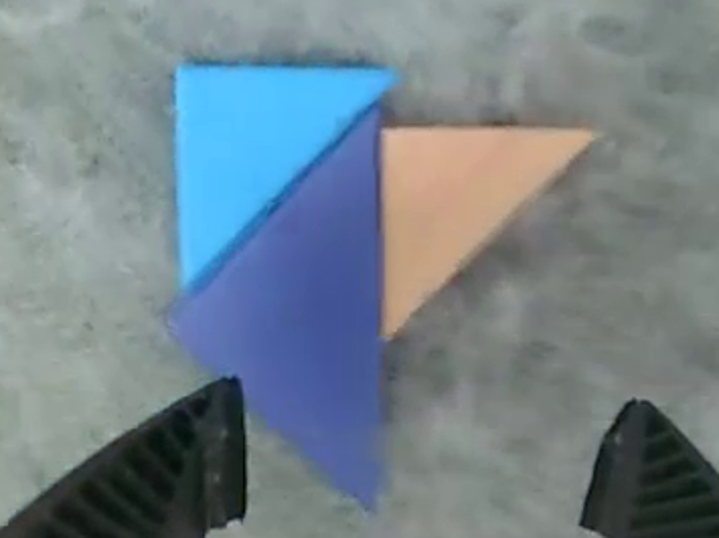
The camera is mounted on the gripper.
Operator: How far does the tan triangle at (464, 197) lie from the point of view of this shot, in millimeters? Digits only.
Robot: 148
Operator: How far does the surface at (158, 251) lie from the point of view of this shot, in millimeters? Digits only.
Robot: 150
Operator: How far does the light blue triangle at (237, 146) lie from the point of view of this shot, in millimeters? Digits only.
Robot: 141
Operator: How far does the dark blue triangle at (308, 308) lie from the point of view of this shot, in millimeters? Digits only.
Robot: 147
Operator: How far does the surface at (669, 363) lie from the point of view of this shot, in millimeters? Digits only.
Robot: 167
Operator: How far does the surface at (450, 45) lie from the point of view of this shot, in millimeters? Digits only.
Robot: 148
